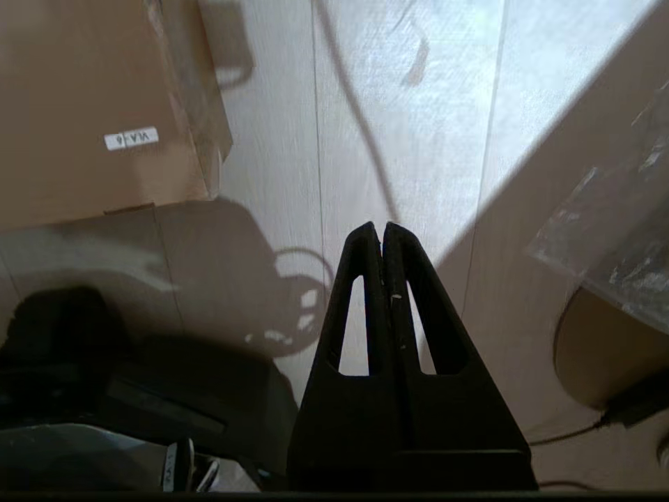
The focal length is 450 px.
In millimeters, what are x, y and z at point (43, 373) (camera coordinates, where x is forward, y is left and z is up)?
(464, 300, -126)

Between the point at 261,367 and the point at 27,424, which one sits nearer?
the point at 27,424

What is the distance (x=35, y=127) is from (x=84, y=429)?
26.8 centimetres

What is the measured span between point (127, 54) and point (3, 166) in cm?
13.6

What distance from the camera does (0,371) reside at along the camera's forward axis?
468 mm

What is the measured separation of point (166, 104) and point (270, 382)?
414 millimetres

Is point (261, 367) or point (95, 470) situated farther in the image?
point (261, 367)

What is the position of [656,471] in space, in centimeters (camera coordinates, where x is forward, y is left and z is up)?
(91.3, -67.5, -46.2)

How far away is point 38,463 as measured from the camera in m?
0.43

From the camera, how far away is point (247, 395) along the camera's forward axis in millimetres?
565

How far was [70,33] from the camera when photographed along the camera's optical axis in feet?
1.08

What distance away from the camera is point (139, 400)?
0.45m

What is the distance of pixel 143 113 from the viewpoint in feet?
1.15

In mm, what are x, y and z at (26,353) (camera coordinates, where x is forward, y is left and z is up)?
(530, 362, -121)

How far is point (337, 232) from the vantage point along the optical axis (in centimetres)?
61.0

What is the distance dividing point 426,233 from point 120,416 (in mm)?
426

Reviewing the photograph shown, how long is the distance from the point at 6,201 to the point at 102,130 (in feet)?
0.34

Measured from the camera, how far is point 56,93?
343 mm

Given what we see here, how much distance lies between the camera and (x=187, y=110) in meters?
0.36

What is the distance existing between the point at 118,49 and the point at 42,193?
5.21 inches
